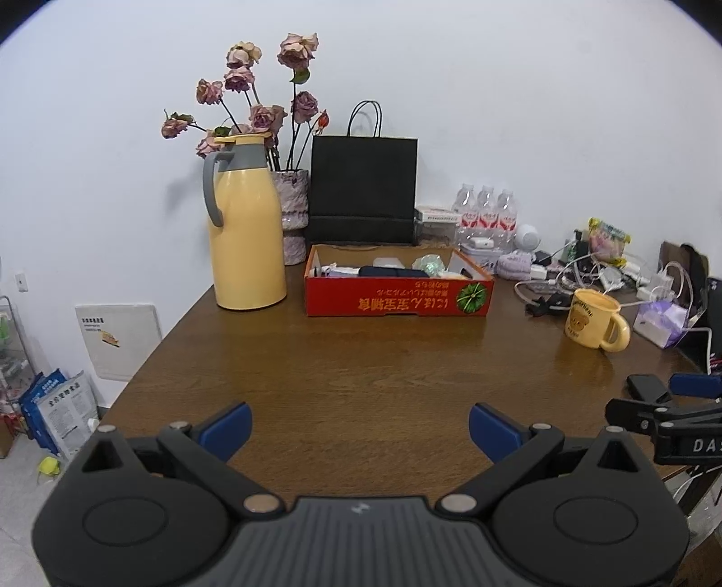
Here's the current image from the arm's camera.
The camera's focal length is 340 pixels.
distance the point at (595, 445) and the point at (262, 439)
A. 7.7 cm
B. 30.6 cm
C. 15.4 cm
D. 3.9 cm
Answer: B.
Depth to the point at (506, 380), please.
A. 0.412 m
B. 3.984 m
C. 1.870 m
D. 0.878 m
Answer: A.
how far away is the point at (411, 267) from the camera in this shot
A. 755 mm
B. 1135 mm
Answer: A.
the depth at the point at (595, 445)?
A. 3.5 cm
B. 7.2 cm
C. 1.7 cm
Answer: B.
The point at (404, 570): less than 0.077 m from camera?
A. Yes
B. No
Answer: A.
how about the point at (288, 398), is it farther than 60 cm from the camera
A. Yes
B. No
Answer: B.
